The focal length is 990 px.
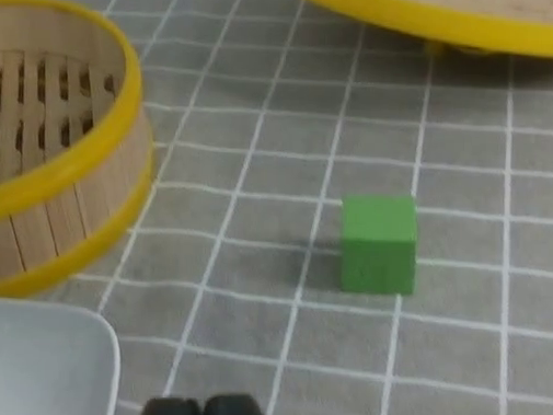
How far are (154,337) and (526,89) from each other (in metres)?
0.27

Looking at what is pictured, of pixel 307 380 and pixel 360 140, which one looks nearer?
pixel 307 380

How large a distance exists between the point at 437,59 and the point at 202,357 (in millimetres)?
270

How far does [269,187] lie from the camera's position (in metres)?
0.53

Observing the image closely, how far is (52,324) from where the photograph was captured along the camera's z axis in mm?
442

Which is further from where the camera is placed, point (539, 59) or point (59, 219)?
point (539, 59)

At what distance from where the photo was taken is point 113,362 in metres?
0.42

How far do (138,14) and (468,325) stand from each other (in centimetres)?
34.1

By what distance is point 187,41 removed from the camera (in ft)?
2.14

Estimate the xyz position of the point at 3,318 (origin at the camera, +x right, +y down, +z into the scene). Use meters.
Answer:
(-0.126, 0.052, 0.450)

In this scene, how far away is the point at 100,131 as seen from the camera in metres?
0.46

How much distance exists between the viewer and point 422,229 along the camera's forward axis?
0.50 m

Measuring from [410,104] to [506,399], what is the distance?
0.698 ft

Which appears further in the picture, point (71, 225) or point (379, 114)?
point (379, 114)

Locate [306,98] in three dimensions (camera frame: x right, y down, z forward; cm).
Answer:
(1.7, -6.5, 59.5)

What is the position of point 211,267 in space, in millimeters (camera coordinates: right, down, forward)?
(-31, 30, 486)

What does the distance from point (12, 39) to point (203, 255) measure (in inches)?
7.70

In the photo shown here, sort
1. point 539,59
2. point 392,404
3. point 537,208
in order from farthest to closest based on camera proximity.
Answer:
1. point 539,59
2. point 537,208
3. point 392,404

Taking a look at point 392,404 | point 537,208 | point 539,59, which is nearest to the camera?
point 392,404

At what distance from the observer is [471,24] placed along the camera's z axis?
53.2cm

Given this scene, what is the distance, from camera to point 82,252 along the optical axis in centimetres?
48.3

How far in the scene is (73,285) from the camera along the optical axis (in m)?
0.48

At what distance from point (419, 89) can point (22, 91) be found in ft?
0.76
